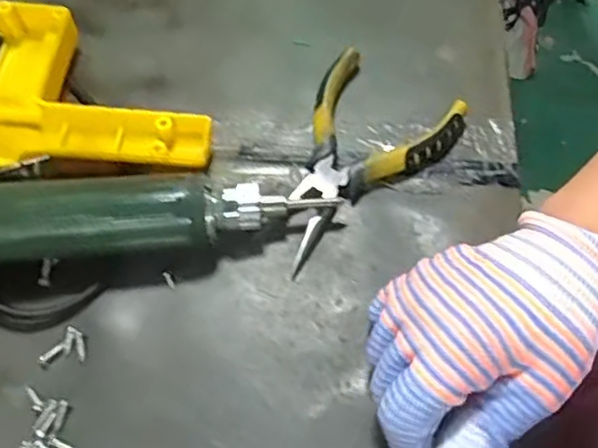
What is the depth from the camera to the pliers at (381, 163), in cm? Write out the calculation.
Edge pixels: (464, 102), (292, 278)
Real size parallel to the image plane ~ 14.8 cm
Apparent size = sqrt((464 - 292)**2 + (278 - 102)**2) = 246 px
Focal length ~ 630 px
Depth = focal length * real size / apparent size = 630 * 14.8 / 246 = 37.9 cm
